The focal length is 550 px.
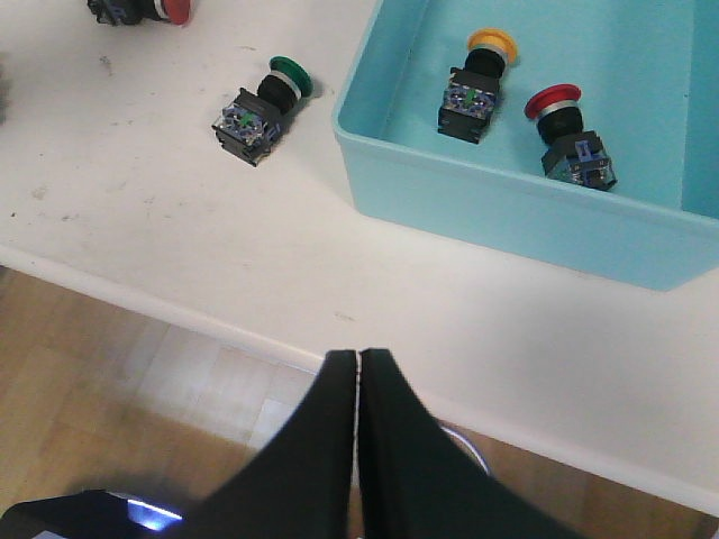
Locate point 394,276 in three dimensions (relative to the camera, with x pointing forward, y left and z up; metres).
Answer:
(0.373, -0.026, -0.014)

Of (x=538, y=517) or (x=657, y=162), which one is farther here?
(x=657, y=162)

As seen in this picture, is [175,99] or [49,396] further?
[49,396]

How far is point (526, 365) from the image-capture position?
0.348 m

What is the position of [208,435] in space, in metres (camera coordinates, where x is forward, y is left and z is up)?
(1.056, 0.280, -0.339)

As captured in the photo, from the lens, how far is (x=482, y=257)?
1.241 feet

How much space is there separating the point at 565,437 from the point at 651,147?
217 millimetres

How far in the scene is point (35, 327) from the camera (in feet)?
3.810

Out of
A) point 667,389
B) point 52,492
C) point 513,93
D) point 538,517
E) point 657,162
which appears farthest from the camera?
point 52,492

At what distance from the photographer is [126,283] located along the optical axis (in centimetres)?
37.4

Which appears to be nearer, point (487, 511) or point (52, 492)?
point (487, 511)

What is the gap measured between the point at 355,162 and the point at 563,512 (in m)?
0.805

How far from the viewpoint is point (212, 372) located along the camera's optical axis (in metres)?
1.105

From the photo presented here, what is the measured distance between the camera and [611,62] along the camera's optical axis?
434mm

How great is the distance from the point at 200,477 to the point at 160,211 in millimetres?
781

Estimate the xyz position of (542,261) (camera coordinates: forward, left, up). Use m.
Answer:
(0.374, -0.126, -0.003)

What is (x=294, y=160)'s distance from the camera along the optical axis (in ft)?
1.353

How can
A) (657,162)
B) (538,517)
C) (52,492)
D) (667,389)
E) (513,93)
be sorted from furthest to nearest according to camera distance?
(52,492), (513,93), (657,162), (667,389), (538,517)

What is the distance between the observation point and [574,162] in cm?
35.6

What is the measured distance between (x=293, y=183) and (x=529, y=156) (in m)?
0.173

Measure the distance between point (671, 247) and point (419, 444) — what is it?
0.917 ft

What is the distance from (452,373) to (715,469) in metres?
0.158

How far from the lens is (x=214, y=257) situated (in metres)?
0.381
